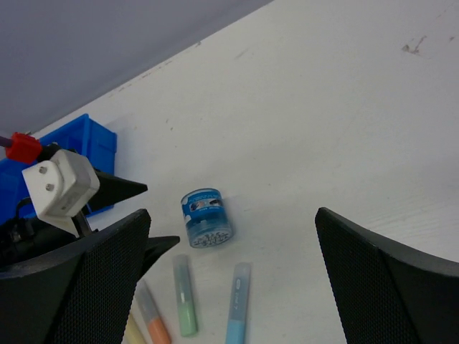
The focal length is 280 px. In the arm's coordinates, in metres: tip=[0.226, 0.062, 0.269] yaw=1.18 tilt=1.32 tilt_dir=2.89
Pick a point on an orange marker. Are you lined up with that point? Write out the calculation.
Orange marker: pixel (156, 330)
Where the gripper would land if it went straight down: (328, 262)
Gap right in the picture ≈ -0.255 m
Gap up in the picture ≈ -0.088 m
Picture right, in the arm's axes = (cos(yaw), sin(yaw)) = (cos(1.18), sin(1.18)) = (0.381, 0.925)
Picture up, in the arm's axes = (-sin(yaw), cos(yaw)) = (-0.925, 0.381)
Move = gap right · picture right + gap up · picture up = -0.255 · (0.381, 0.925) + (-0.088) · (-0.925, 0.381) = (-0.016, -0.269) m
New position = tip + move = (0.226, 0.062) + (-0.016, -0.269) = (0.210, -0.207) m
Length of the move = √((-0.016)² + (-0.269)²) = 0.269 m
Lined up (within 0.02 m)? 0.269 ≥ 0.02, so no
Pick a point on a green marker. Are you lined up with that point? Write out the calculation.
Green marker: pixel (187, 318)
Where the gripper would land if it went straight down: (328, 262)
Gap right in the picture ≈ -0.203 m
Gap up in the picture ≈ -0.071 m
Picture right, in the arm's axes = (cos(yaw), sin(yaw)) = (cos(1.18), sin(1.18)) = (0.381, 0.925)
Picture up, in the arm's axes = (-sin(yaw), cos(yaw)) = (-0.925, 0.381)
Move = gap right · picture right + gap up · picture up = -0.203 · (0.381, 0.925) + (-0.071) · (-0.925, 0.381) = (-0.012, -0.215) m
New position = tip + move = (0.226, 0.062) + (-0.012, -0.215) = (0.214, -0.153) m
Length of the move = √((-0.012)² + (-0.215)²) = 0.215 m
Lined up (within 0.02 m)? 0.215 ≥ 0.02, so no
